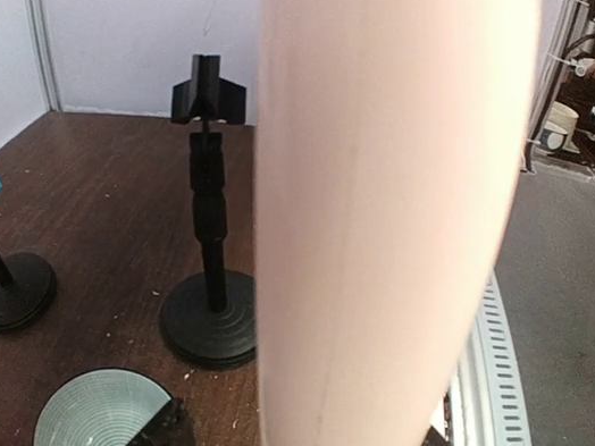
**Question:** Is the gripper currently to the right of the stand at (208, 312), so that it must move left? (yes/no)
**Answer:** Yes.

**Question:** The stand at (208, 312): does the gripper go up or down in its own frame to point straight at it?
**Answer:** It's down in the gripper's frame.

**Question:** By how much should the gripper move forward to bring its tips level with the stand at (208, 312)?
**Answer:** Still 210mm.

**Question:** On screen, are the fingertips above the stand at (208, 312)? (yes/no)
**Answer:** No.

